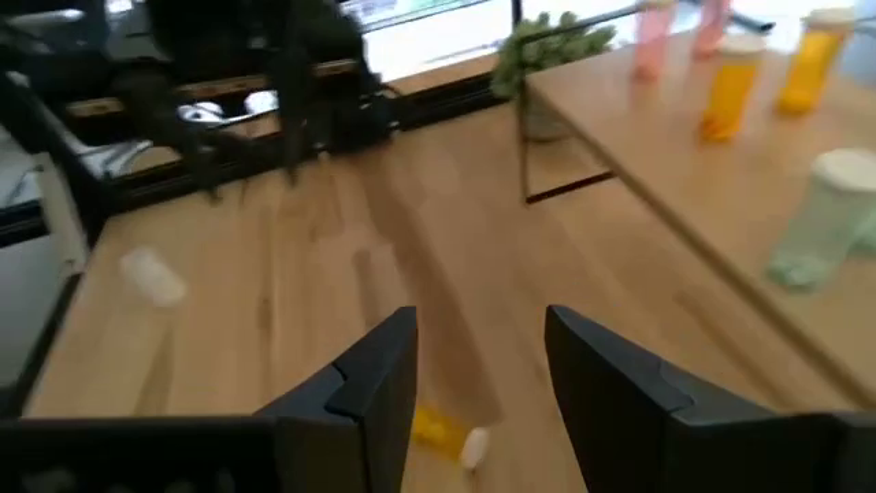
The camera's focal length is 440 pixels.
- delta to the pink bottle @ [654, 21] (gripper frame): right by 14.6 cm / up by 9.9 cm / forward by 27.5 cm
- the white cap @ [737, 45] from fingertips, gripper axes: right by 15.7 cm / up by 7.5 cm / forward by 18.2 cm
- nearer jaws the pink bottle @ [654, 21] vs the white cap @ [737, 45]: the white cap
